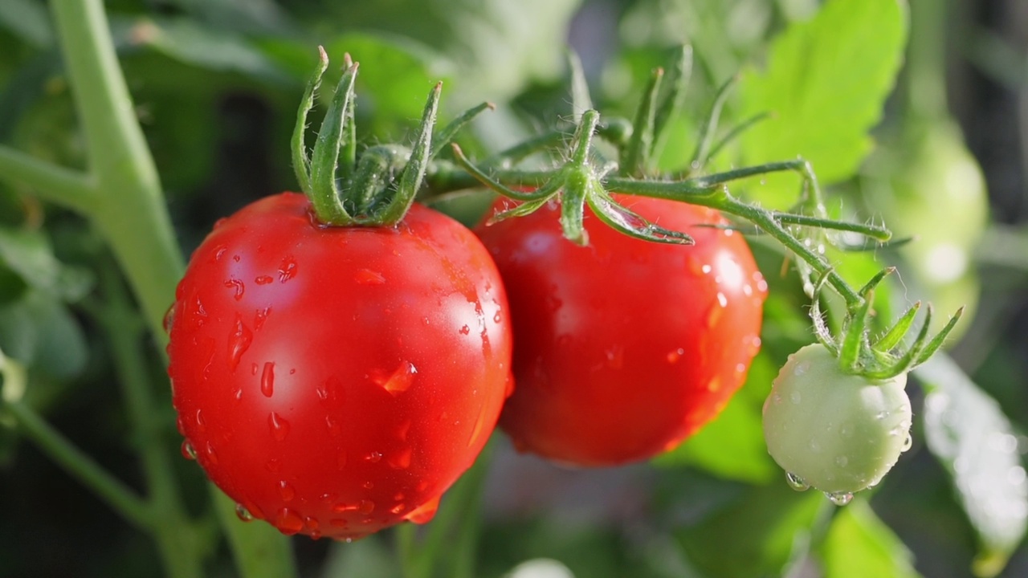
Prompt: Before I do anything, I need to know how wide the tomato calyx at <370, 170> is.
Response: 3.1 cm

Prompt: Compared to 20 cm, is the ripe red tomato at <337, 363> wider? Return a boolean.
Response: false

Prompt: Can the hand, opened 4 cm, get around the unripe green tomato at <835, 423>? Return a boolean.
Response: true

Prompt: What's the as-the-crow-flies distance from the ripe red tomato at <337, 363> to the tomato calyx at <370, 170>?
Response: 4.0 cm

